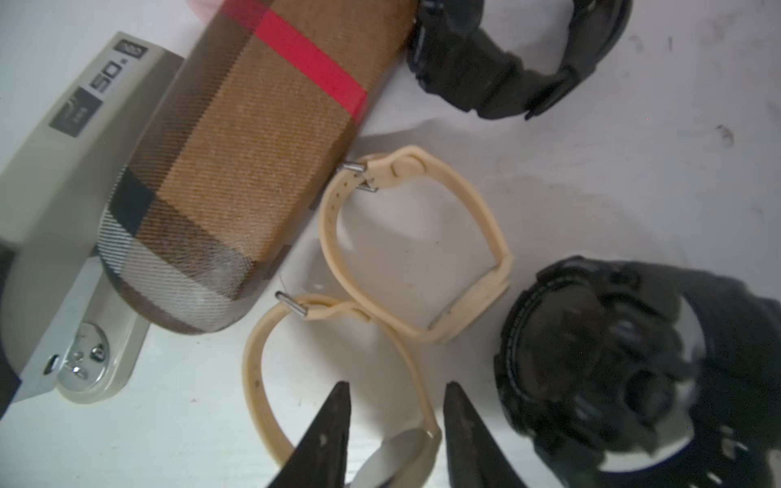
Operator: Teleop here, how wide is the tan watch at (x=375, y=173) so I can set the jaws?
(a) 71 mm
(b) 45 mm
Robot: a
Operator: How far away does the tan watch at (x=375, y=173) sit from the point where this was shot?
(a) 108 mm
(b) 60 mm
Robot: a
